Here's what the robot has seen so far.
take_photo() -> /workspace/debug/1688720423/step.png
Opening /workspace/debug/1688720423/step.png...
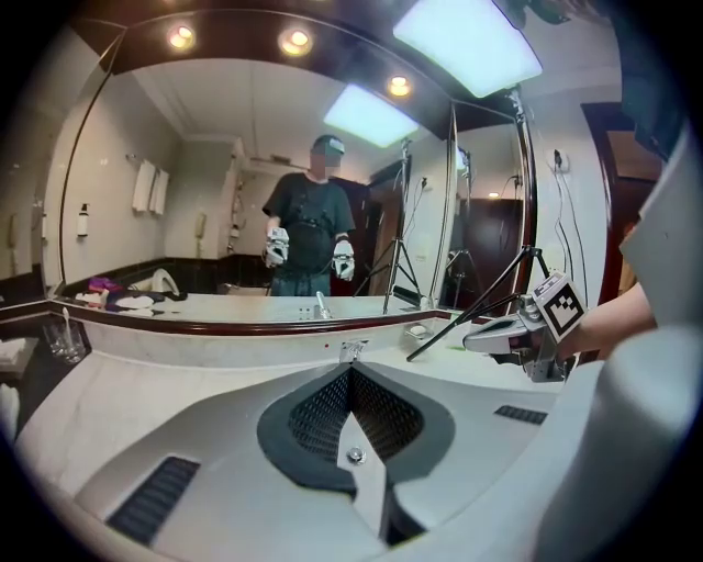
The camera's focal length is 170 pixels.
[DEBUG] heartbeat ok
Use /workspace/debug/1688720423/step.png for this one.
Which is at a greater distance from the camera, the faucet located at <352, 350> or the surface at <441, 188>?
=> surface at <441, 188>
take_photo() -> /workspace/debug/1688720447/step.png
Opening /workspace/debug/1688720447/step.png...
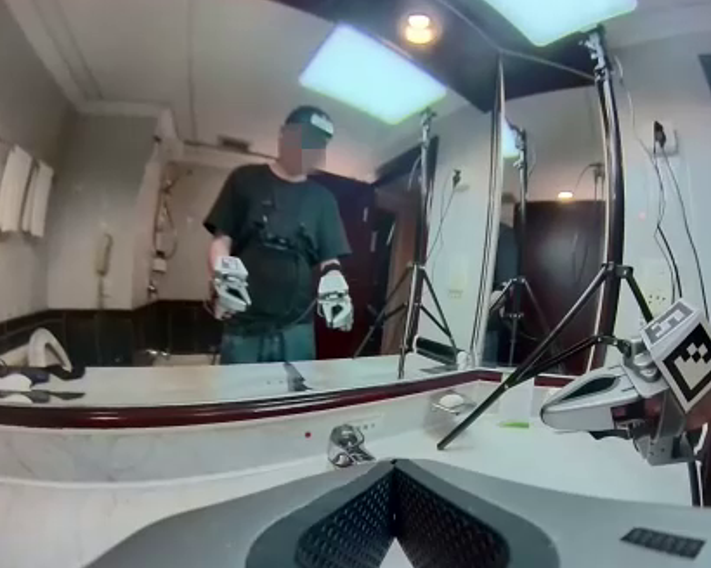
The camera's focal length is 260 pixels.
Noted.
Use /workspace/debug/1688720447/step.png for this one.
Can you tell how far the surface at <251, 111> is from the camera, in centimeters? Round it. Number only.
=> 157
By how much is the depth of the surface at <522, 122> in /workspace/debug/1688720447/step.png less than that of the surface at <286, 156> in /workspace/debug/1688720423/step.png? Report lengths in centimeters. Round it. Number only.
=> 72
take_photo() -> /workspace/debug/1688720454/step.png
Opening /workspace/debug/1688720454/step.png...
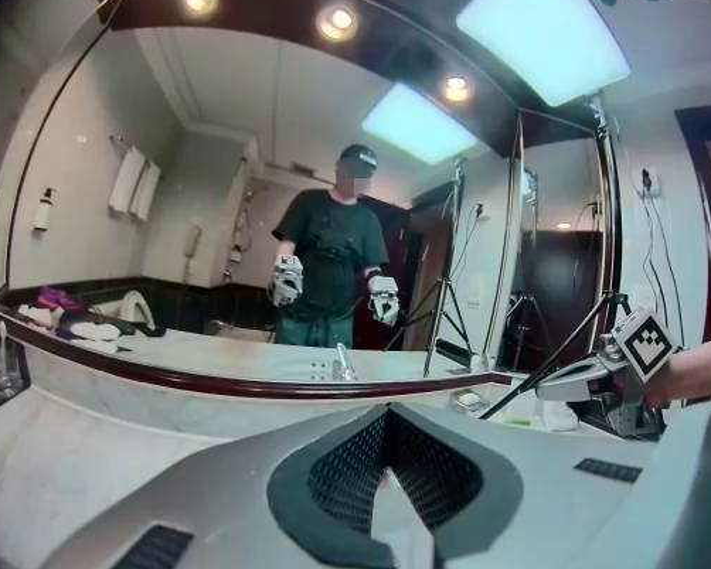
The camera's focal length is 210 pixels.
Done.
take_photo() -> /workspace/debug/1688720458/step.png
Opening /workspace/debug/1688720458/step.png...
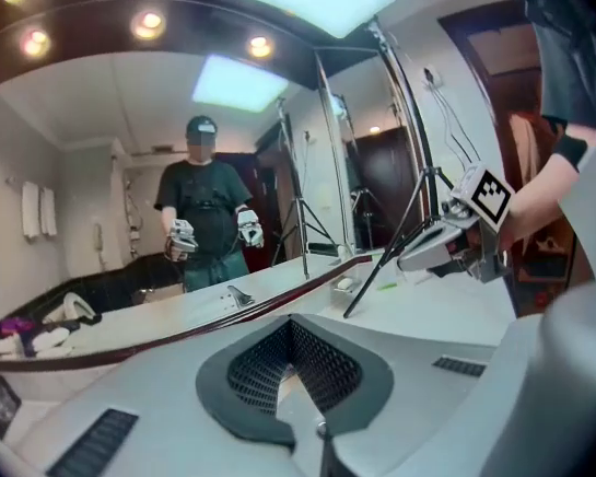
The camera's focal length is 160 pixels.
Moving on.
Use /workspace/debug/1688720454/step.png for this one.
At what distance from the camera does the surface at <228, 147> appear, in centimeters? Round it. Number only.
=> 146
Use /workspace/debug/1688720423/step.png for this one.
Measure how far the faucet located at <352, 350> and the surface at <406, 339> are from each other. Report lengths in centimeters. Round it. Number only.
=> 30
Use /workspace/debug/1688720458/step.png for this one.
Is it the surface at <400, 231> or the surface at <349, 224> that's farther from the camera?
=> surface at <349, 224>
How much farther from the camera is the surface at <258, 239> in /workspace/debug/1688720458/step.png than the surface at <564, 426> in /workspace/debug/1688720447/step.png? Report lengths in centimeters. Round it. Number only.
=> 60
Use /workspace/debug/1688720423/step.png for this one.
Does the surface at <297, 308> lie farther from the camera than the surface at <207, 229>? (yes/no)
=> no
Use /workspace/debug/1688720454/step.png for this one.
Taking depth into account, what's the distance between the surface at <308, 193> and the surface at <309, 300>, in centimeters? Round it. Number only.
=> 51
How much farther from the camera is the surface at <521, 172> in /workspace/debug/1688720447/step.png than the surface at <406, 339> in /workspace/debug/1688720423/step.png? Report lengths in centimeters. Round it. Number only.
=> 29
